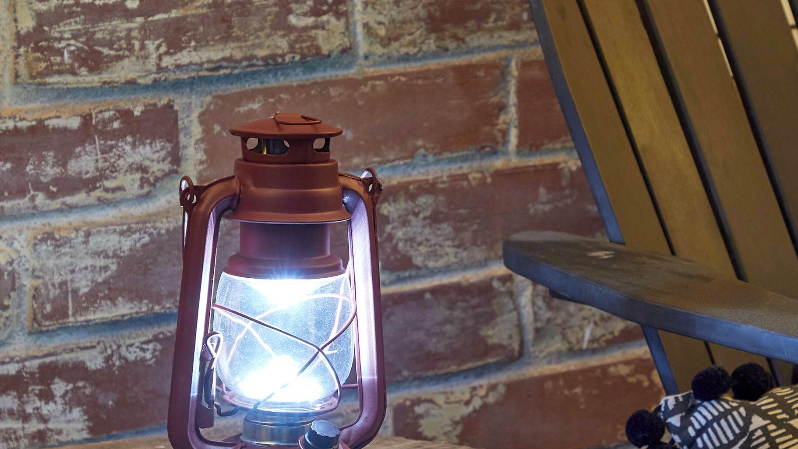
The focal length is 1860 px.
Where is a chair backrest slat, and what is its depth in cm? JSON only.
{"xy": [590, 100], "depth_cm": 117.8}
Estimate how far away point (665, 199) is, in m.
1.210
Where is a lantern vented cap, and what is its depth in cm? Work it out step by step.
Position in the image: (287, 128)
Edges: (230, 129), (341, 129)
Size in pixels = 341 - 230 = 111 px
Actual size ≈ 5.9 cm
Depth = focal length * actual size / size in pixels = 1860 * 5.9 / 111 = 98.9 cm
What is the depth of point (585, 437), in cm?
139.7
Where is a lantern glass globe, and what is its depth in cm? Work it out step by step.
Position in the image: (285, 342)
Edges: (224, 273), (338, 403)
Size in pixels = sqrt((338 - 224)^2 + (403 - 273)^2) = 173 px
Actual size ≈ 9.5 cm
Depth = focal length * actual size / size in pixels = 1860 * 9.5 / 173 = 102.1 cm
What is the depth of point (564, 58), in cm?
115.9
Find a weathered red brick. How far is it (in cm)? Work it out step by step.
Position in the image: (180, 24)
Edges: (19, 40), (344, 8)
Size in pixels = sqrt((344 - 19)^2 + (40 - 8)^2) = 327 px
Actual size ≈ 21.4 cm
Depth = focal length * actual size / size in pixels = 1860 * 21.4 / 327 = 121.7 cm
